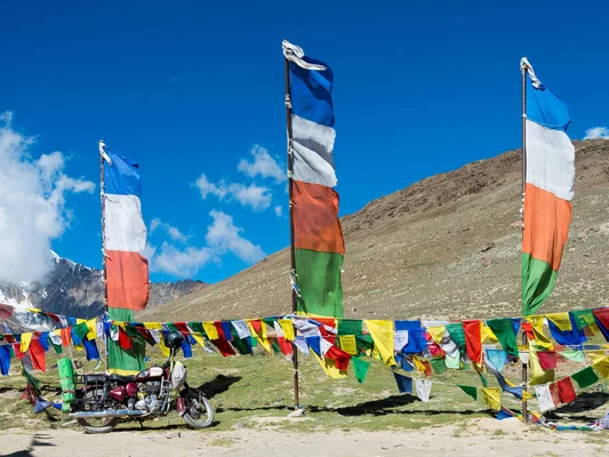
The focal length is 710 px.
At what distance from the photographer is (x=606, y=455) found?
1022cm

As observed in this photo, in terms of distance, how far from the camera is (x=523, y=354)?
13349 millimetres

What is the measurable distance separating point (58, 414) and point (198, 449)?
20.2 ft

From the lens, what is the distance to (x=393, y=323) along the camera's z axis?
15.2 meters

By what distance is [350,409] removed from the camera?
15431mm

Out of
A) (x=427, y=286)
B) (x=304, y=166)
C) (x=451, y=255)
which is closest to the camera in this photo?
(x=304, y=166)

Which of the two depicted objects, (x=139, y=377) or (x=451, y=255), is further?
(x=451, y=255)

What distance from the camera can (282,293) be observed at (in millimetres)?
64298

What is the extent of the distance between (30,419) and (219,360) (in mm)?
7683

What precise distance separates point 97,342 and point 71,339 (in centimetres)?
167

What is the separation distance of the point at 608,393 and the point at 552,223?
4.64 meters

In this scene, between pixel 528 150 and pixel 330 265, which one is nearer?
pixel 528 150

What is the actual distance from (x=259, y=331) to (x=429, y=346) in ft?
12.7

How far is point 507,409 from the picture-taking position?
45.1 feet

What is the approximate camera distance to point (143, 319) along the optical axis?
3075 inches

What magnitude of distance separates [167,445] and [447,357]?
5998 millimetres

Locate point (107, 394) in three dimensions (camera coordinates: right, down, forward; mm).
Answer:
(-3860, 3265, 13974)

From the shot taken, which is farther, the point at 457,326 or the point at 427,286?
the point at 427,286

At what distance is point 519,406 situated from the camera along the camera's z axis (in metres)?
14.8

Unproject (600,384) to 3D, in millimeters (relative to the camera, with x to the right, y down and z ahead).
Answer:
(6858, 3615, 16592)

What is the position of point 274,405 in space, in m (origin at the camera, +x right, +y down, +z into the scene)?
(-0.68, 4.04, 16.32)

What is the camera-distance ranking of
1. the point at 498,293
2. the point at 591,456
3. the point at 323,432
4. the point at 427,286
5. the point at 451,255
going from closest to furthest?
the point at 591,456 → the point at 323,432 → the point at 498,293 → the point at 427,286 → the point at 451,255

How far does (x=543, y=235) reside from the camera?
44.7 feet
